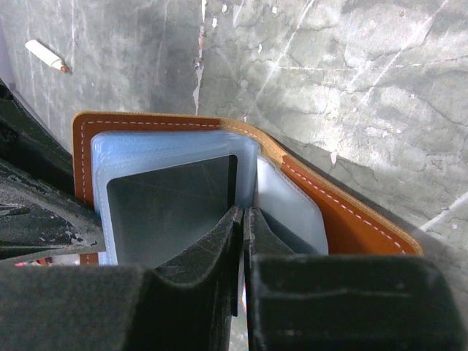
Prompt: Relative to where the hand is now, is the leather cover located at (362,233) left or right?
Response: I'm going with right.

